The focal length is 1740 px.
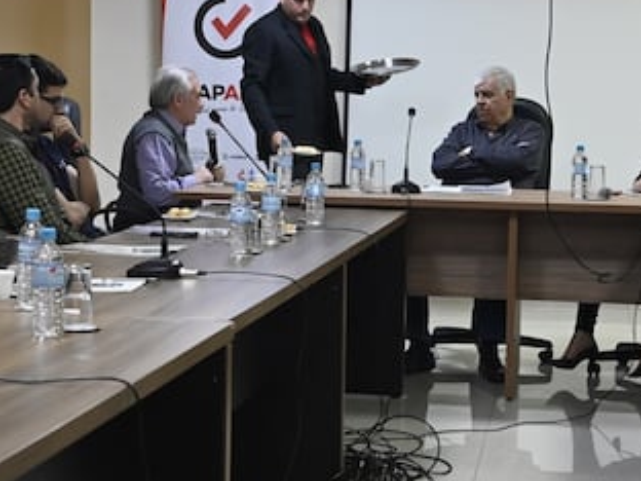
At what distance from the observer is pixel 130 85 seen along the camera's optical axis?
8.67 meters

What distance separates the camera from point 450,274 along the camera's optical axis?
20.7ft

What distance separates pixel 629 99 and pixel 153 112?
280 cm

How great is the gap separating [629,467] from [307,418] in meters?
1.01

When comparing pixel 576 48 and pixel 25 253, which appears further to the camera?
pixel 576 48

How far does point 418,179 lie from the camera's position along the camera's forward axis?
8324 millimetres

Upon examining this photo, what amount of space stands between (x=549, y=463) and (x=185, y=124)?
2.01m

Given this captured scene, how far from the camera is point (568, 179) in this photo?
835 centimetres

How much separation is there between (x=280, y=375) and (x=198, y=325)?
5.24 feet

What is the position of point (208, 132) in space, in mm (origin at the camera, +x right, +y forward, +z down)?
(-494, 7643, -476)

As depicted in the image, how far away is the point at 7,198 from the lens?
5.14 metres

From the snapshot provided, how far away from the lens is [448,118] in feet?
27.2

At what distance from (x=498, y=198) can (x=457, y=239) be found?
0.69 feet

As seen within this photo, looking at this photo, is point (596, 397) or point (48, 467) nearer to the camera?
point (48, 467)

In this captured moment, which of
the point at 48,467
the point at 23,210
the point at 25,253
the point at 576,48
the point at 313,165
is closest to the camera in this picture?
the point at 48,467

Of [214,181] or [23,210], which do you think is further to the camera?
[214,181]

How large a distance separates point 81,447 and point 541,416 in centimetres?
305

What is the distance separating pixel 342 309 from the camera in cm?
486

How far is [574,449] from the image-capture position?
5342 millimetres

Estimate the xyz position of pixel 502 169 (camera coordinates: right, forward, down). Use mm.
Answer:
(718, 6894, -280)

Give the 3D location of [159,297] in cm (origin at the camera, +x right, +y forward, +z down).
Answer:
(-34, 366, 12)

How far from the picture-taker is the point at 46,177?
5287 millimetres

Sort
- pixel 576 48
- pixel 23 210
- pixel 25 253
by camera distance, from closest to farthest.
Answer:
pixel 25 253, pixel 23 210, pixel 576 48
